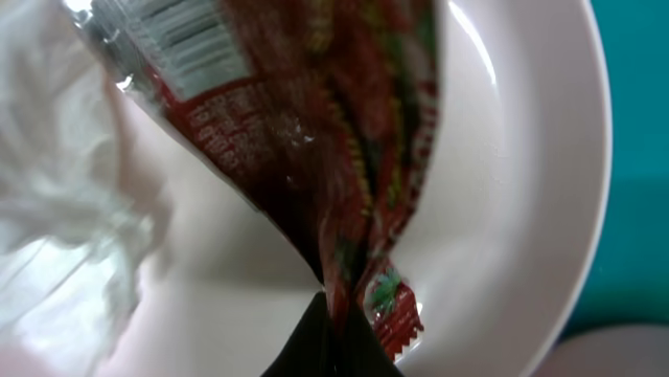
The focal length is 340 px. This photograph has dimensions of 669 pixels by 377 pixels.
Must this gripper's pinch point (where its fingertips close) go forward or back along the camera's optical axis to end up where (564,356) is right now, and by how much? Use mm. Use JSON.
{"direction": "forward", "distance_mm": 19}

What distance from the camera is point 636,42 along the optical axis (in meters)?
0.095

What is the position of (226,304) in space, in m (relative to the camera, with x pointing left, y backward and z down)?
(0.035, -0.108, 0.037)

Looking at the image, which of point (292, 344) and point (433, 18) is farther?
point (433, 18)

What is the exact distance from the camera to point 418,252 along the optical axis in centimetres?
10.4

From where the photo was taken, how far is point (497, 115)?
9.6 centimetres

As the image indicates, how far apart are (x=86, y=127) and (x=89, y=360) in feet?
0.248

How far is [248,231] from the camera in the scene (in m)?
0.103

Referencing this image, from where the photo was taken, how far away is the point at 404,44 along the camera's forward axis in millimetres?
92

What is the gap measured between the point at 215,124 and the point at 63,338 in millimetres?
84

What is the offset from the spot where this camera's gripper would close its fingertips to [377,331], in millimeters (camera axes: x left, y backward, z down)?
(-14, -6, 9)

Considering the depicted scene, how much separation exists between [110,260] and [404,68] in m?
0.104

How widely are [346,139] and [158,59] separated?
0.178ft

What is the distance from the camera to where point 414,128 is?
0.320 feet

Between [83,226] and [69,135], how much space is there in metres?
0.026

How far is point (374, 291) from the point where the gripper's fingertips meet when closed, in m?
0.014

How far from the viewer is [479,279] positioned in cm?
10.6

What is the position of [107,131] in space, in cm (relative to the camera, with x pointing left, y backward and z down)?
(6.4, -9.4, -1.6)

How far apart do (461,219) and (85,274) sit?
0.380 feet

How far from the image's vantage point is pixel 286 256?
0.105 meters

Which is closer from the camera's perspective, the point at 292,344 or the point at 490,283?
the point at 292,344

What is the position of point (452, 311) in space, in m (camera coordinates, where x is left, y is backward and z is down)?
(-0.037, -0.107, 0.038)

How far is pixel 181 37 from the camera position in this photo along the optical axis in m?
0.088

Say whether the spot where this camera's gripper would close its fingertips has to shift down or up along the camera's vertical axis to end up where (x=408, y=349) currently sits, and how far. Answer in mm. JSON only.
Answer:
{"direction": "down", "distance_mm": 17}
